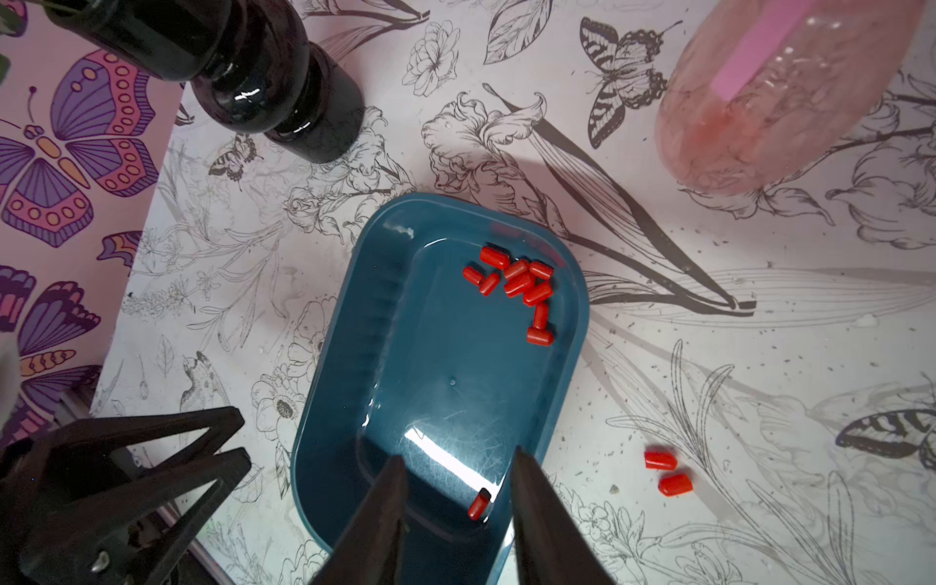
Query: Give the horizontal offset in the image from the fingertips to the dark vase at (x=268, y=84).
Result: Should be 14.5 centimeters left.
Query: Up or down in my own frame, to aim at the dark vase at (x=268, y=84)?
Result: Looks like up.
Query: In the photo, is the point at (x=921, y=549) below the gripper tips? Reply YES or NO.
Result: YES.
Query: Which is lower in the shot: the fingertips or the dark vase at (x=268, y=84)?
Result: In the shot, the fingertips appear lower than the dark vase at (x=268, y=84).
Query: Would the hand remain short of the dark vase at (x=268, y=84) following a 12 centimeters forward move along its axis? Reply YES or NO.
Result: YES
